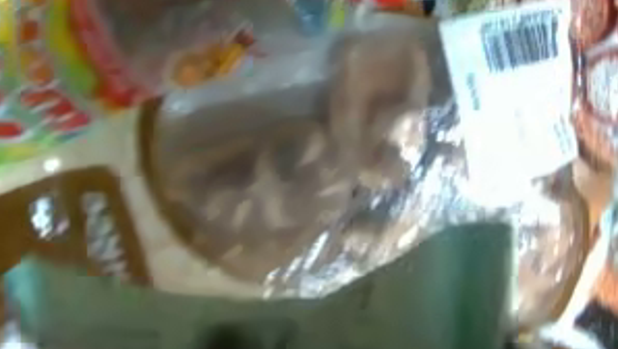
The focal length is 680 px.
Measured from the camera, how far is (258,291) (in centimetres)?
21.7

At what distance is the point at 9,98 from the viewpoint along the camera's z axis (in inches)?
7.25

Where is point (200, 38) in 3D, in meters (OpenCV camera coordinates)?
(-0.027, -0.035, 0.171)

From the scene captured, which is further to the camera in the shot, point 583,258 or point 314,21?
point 583,258

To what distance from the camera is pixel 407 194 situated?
0.199 meters

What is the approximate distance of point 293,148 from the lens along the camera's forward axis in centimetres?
20.0

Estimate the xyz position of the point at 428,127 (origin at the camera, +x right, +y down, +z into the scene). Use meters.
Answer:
(0.034, -0.013, 0.189)

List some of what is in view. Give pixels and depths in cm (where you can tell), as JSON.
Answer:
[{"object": "black barcode", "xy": [519, 40], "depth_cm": 18.3}, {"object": "clear packet", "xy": [314, 163]}, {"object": "white label", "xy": [519, 88], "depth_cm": 18.4}]

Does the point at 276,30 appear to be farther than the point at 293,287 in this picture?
No

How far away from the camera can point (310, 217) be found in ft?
0.680

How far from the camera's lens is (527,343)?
0.216 metres

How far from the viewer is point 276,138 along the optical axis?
200 mm

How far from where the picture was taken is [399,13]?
0.600ft

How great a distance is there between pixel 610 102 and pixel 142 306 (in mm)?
140

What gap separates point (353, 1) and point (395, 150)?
4.7 cm

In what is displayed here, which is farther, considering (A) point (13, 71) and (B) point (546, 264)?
(B) point (546, 264)

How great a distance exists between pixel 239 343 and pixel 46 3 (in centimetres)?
11.6

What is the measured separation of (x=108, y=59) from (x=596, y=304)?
0.533 ft
